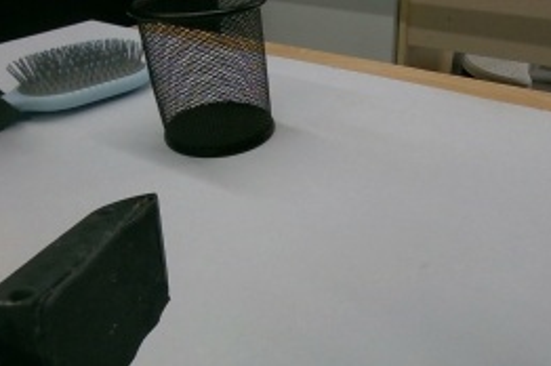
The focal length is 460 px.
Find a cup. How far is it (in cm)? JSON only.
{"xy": [200, 30], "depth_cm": 27.2}
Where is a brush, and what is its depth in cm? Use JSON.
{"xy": [70, 76], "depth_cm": 39.8}
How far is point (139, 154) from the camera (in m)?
0.324
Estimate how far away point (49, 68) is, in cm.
40.2
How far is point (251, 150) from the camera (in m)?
0.328
